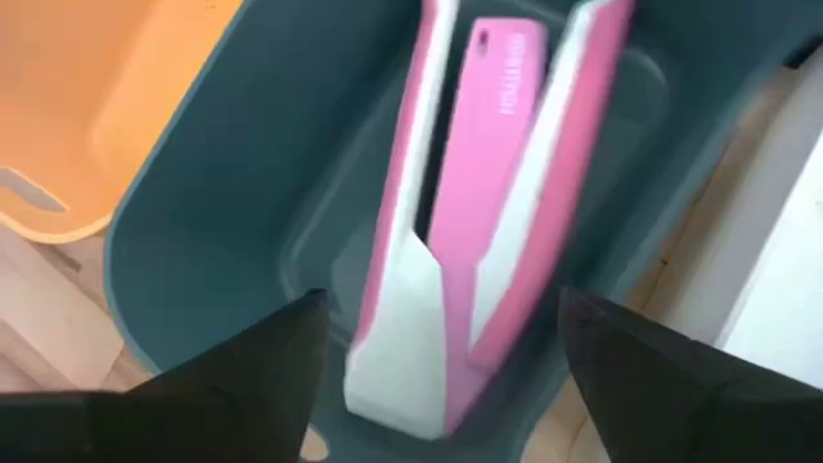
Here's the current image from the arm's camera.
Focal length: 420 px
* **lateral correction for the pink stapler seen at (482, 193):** Right.
